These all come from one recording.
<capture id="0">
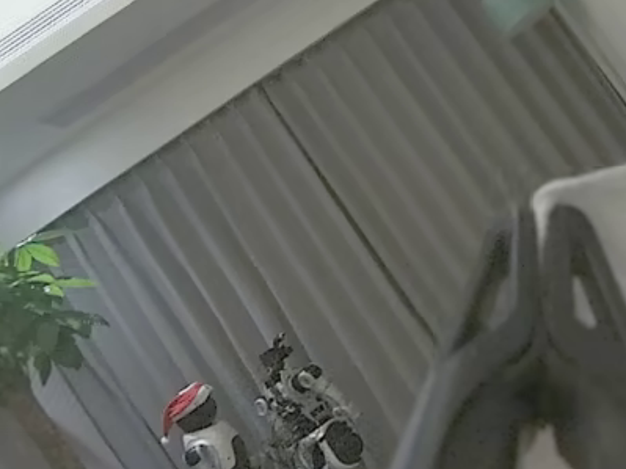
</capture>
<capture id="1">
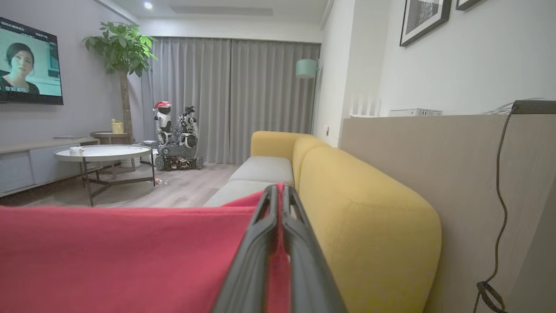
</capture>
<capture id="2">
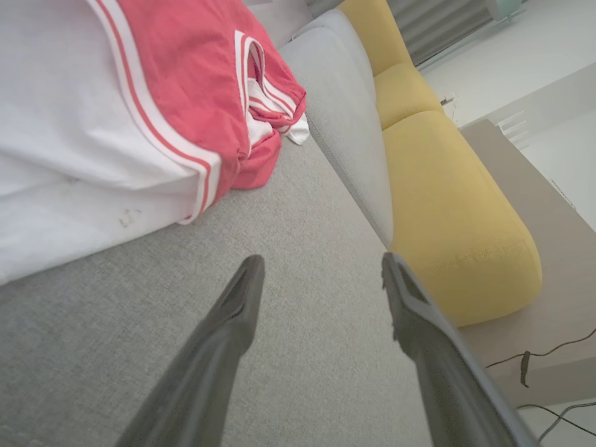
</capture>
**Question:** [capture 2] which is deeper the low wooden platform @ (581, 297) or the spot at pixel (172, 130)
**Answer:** low wooden platform @ (581, 297)

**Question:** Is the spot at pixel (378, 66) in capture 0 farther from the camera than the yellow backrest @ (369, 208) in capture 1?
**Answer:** yes

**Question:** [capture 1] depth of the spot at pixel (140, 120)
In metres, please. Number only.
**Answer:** 3.63

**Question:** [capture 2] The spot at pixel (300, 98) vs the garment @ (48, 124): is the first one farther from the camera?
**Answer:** yes

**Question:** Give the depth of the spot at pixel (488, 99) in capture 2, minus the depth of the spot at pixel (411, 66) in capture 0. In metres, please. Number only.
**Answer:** -1.88

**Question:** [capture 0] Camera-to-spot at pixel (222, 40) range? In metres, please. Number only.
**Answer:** 3.91

